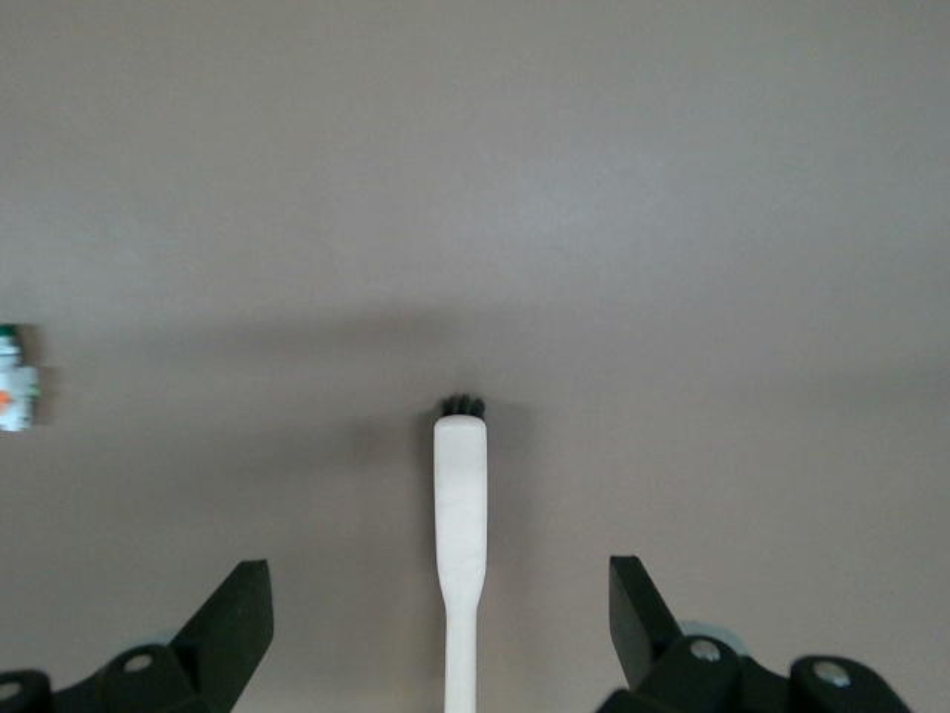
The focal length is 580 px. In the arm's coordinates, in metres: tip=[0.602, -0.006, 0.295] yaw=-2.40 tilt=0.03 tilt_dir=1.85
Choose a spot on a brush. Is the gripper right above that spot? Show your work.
Brush: pixel (460, 430)
Spot straight below the gripper: (466, 381)
Gap right in the image ≈ -0.003 m
Gap up in the image ≈ -0.026 m
Image right, in the arm's axes = (cos(yaw), sin(yaw)) = (cos(-2.40), sin(-2.40)) = (-0.737, -0.675)
Image up, in the arm's axes = (-sin(yaw), cos(yaw)) = (0.675, -0.737)
Move = gap right × image right + gap up × image up = -0.003 × (-0.737, -0.675) + (-0.026) × (0.675, -0.737) = (-0.015, 0.021) m
Goal = tip + move = (0.602, -0.006) + (-0.015, 0.021) = (0.587, 0.015) m
Distance to move = √((-0.015)² + 0.021²) = 0.026 m
Lined up (within 0.02 m)? 0.026 ≥ 0.02, so no
